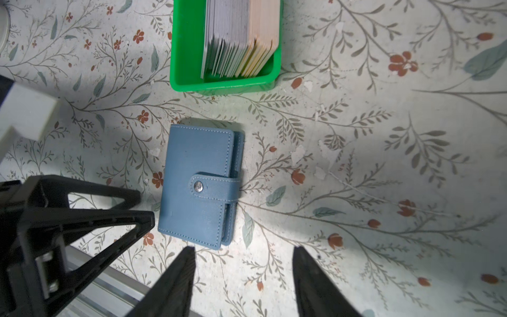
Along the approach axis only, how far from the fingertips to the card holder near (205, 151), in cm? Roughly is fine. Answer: 9 cm
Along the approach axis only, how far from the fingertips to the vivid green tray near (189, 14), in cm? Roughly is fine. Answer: 14 cm
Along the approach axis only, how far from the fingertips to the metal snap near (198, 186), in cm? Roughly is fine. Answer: 8 cm
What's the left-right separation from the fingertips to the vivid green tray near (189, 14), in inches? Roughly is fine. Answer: 2 in to the left
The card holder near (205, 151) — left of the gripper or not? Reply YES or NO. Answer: YES
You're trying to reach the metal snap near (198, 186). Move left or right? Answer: Left
